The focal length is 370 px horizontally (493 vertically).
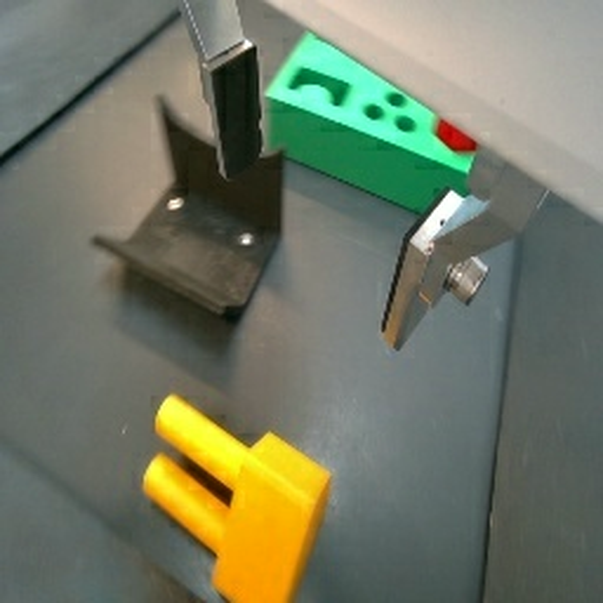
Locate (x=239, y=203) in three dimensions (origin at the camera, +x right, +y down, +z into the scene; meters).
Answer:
(-0.051, -0.068, 0.340)

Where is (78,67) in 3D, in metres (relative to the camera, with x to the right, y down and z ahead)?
(-0.255, -0.208, 0.430)

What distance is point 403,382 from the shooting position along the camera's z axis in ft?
0.929

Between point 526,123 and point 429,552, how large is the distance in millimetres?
224

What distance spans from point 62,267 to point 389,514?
12.00 inches

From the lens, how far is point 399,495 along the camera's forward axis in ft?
0.804

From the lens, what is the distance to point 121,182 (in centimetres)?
37.1

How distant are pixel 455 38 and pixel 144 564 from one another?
0.773 feet

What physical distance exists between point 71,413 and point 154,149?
229mm

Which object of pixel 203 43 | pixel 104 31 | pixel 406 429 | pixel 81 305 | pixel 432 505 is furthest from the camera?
pixel 104 31

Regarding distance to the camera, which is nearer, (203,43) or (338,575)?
(203,43)

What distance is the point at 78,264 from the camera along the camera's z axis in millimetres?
321

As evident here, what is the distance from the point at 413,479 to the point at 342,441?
0.051m

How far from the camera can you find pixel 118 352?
0.284 metres

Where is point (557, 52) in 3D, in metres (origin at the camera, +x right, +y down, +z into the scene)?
(0.040, -0.029, 0.056)

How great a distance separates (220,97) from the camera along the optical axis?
142 millimetres

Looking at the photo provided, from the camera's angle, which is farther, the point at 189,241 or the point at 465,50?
the point at 189,241

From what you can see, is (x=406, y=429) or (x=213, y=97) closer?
(x=213, y=97)

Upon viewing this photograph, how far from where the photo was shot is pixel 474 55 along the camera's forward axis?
6.3cm

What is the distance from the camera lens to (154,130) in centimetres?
41.2

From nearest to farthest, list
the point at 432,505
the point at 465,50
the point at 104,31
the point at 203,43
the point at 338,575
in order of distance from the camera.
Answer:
the point at 465,50 → the point at 203,43 → the point at 338,575 → the point at 432,505 → the point at 104,31

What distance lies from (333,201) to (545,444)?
23.5 centimetres

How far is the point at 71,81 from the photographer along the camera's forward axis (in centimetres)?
42.2
